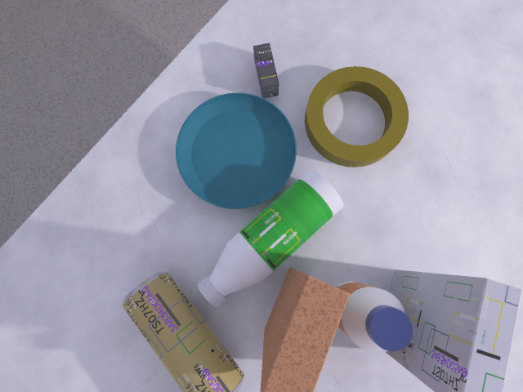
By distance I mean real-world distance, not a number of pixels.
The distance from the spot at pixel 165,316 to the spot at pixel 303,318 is 174 mm.
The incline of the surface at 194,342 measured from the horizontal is 33 degrees.
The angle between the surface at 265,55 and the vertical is 90 degrees.
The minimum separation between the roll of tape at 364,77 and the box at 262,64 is 36 mm.
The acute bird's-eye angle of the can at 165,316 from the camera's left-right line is 51 degrees.
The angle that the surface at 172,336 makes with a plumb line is 83 degrees.
